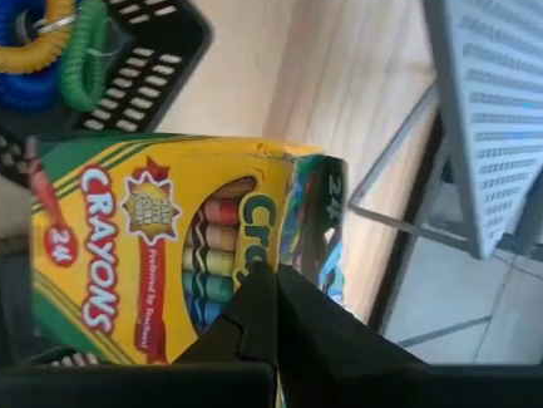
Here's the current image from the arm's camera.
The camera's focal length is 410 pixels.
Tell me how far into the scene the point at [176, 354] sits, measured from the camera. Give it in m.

0.114 meters

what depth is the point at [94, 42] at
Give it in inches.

7.4 inches

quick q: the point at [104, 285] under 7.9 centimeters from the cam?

nope

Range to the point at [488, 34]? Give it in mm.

223 millimeters

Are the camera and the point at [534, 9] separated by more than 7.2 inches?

yep

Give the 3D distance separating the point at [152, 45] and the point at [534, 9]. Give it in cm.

22.6 centimeters

